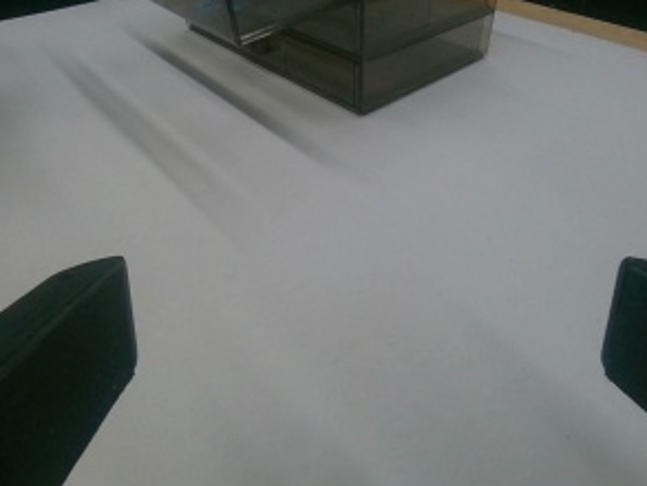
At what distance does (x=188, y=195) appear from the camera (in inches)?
10.08

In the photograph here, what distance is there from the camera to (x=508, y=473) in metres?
0.146

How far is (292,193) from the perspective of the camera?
253 mm

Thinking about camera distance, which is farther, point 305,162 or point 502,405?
point 305,162

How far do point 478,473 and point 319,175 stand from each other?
16.7 cm

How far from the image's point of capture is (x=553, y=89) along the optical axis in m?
0.327

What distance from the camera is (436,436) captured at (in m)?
0.156

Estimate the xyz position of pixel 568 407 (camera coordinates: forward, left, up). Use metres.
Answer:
(0.161, -0.082, -0.055)

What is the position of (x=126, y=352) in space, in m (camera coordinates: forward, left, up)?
(0.082, 0.034, -0.019)

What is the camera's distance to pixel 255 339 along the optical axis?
18.7cm

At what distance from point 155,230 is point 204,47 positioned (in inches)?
9.38

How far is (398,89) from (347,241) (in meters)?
0.143

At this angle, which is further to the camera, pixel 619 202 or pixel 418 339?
pixel 619 202

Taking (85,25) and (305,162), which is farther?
(85,25)

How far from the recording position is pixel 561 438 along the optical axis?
0.153 metres

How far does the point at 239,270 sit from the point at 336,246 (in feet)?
0.150

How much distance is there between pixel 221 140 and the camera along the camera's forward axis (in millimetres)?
296
